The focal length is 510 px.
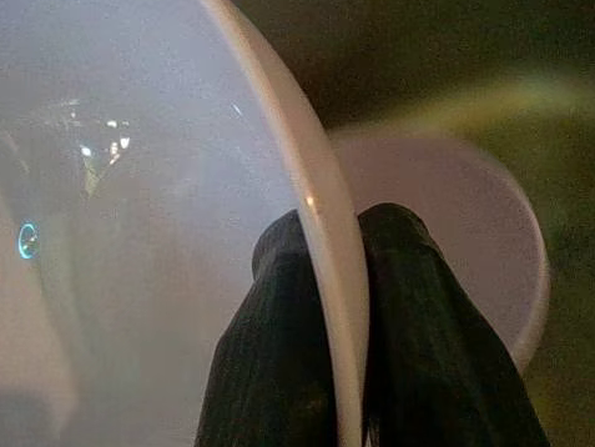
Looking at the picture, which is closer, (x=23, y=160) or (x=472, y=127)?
(x=23, y=160)

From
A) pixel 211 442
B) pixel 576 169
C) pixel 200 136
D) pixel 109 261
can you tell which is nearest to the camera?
pixel 211 442

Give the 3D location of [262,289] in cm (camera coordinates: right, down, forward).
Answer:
(-0.5, 0.9, 6.9)

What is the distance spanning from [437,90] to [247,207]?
19.7 cm

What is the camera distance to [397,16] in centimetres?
23.3

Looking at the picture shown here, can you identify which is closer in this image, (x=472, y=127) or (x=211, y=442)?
(x=211, y=442)

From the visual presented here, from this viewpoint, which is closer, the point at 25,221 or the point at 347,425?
the point at 347,425

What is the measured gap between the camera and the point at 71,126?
0.413 ft

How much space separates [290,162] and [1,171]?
110mm

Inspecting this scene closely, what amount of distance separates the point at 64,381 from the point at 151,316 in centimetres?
3.2

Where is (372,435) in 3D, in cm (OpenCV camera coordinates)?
(1.0, 2.7, 6.5)

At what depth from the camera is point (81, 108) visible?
0.122 metres

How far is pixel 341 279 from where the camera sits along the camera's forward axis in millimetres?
63

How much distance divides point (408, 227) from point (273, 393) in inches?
1.35

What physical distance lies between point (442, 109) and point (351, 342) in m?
0.242

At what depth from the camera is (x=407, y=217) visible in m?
0.082

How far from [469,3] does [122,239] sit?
0.641ft

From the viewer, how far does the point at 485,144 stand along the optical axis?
0.907 ft

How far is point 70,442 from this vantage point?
132 mm

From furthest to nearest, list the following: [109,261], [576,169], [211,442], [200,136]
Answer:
[576,169], [109,261], [200,136], [211,442]

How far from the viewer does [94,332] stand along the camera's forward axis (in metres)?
0.135

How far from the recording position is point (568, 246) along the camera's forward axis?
25.0cm

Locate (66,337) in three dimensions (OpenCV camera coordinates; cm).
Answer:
(-6.2, 3.1, 13.7)
